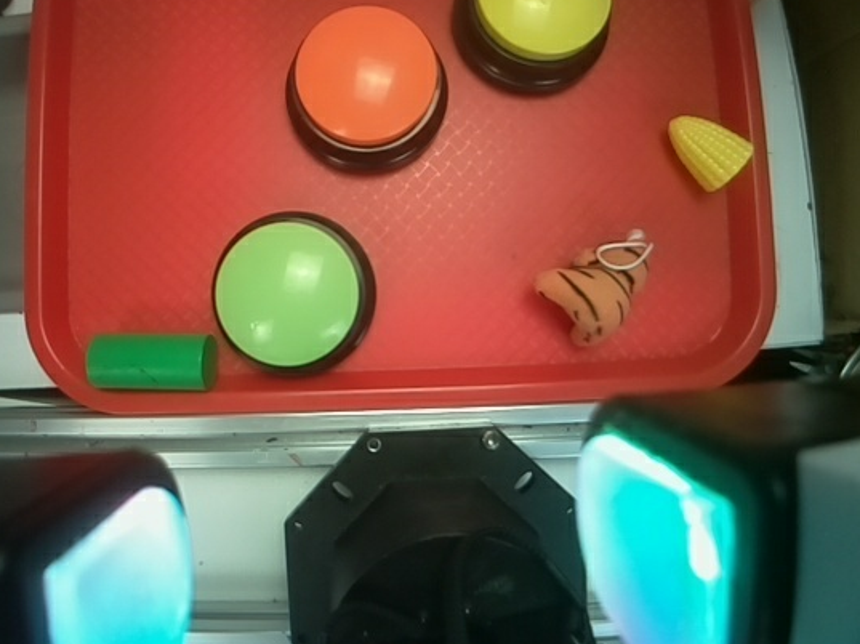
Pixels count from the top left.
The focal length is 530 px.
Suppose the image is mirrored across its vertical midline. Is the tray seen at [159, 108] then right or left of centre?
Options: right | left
right
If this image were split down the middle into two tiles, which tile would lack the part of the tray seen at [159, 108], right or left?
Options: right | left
right
